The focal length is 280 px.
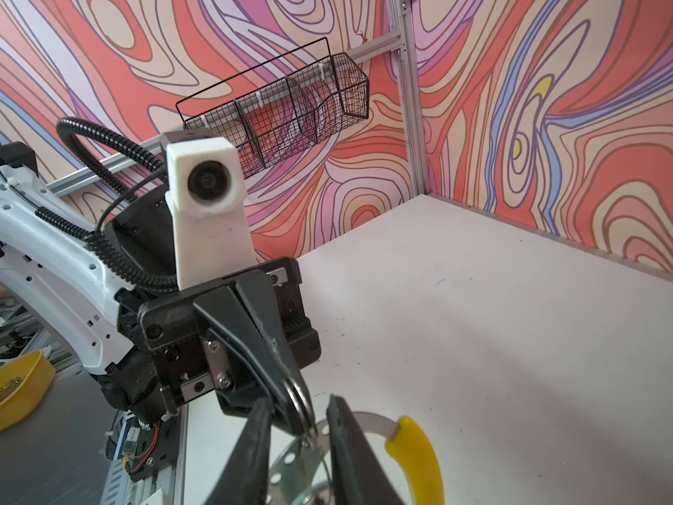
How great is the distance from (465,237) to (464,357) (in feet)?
0.96

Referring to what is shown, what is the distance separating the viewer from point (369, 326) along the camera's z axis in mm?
510

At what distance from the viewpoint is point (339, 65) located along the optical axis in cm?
64.7

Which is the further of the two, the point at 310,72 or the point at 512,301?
the point at 310,72

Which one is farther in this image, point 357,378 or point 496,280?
point 496,280

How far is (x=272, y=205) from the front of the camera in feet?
2.41

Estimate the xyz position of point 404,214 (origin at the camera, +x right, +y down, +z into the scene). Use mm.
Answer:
(174, -96, 795)

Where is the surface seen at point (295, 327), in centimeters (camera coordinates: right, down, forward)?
(-2.9, 4.7, 18.9)

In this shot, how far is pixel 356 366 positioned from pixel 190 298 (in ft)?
1.18

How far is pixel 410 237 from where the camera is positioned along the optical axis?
0.70m

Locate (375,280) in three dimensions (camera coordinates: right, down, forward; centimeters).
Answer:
(7.5, 5.5, 60.7)

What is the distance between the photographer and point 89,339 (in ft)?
1.10

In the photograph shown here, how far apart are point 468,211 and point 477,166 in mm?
98

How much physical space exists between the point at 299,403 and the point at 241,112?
1.995 ft

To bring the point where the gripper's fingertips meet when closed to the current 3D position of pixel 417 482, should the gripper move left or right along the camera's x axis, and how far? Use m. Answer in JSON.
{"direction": "right", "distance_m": 0.046}

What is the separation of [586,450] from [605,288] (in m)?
0.24

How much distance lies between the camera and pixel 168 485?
36.4 centimetres

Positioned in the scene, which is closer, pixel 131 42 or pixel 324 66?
pixel 131 42

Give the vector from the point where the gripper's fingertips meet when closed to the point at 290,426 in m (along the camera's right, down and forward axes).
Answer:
(-0.002, 0.009, 0.008)

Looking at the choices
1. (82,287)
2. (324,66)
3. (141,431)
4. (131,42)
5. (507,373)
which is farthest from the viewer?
(324,66)

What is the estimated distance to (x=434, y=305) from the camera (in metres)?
0.51

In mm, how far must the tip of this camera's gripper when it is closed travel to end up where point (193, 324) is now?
81

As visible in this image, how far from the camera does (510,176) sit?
641 millimetres

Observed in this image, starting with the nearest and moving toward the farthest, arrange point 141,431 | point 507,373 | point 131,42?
1. point 507,373
2. point 141,431
3. point 131,42

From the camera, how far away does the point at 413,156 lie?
83.7 cm

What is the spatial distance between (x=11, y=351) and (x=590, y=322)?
60.11 inches

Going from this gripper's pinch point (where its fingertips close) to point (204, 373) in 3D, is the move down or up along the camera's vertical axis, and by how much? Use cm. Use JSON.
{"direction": "down", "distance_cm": 2.0}
